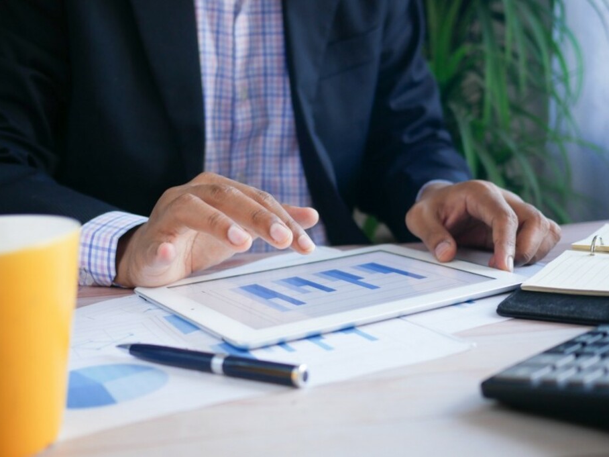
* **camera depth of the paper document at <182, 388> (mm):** 730
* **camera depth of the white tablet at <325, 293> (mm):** 923
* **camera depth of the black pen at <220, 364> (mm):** 744
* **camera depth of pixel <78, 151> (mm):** 1379
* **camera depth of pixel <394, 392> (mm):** 715
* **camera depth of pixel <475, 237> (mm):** 1125
